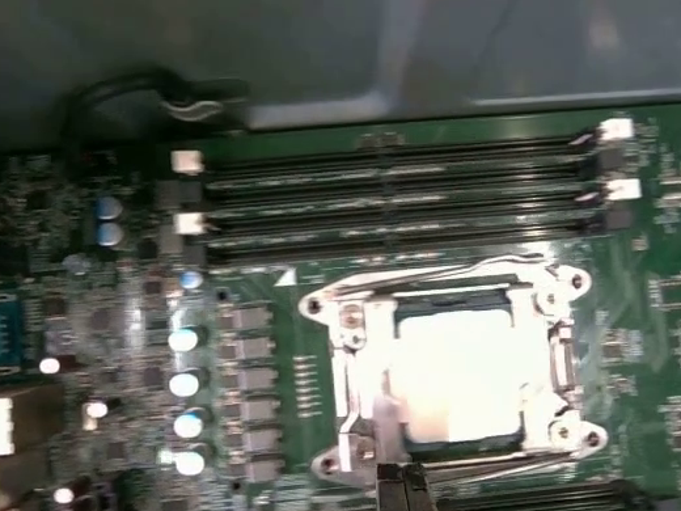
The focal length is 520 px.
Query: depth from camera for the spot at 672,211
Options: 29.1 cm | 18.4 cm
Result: 18.4 cm
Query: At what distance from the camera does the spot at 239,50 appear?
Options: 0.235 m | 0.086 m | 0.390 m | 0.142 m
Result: 0.142 m
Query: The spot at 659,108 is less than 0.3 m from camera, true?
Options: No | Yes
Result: Yes
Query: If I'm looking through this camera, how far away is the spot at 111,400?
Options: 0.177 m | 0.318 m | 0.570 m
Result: 0.177 m
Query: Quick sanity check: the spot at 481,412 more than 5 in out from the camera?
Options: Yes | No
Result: Yes
